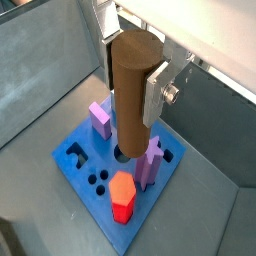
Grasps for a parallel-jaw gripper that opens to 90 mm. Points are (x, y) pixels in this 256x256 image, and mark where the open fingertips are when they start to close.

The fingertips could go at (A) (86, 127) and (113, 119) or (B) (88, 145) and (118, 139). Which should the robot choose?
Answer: A

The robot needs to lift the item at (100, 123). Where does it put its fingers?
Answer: [[93, 140], [106, 107]]

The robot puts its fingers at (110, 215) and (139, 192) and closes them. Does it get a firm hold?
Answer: Yes

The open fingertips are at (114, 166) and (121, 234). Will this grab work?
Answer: Yes

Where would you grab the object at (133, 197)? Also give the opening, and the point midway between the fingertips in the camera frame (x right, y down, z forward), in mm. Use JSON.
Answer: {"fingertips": [[103, 196], [141, 197]], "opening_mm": 61, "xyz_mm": [-4, 84, 251]}

